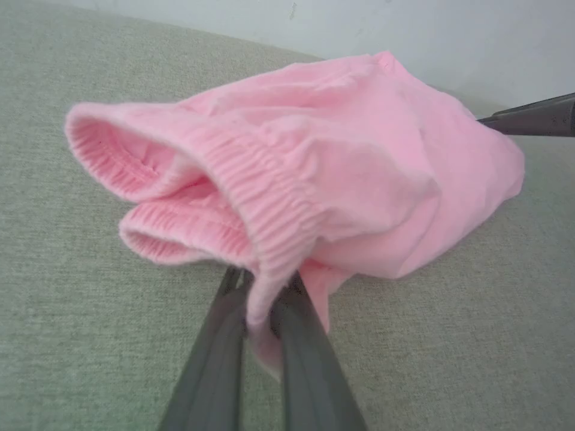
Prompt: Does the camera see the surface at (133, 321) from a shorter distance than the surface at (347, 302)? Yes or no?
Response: Yes.

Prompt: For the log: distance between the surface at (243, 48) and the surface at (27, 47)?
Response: Around 17.2 centimeters.

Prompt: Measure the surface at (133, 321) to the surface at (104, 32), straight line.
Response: Around 24.1 centimeters.

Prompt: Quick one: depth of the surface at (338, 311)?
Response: Around 14.4 centimeters.

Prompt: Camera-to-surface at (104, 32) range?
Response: Around 22.9 centimeters.

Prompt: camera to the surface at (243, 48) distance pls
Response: Around 28.1 centimeters.

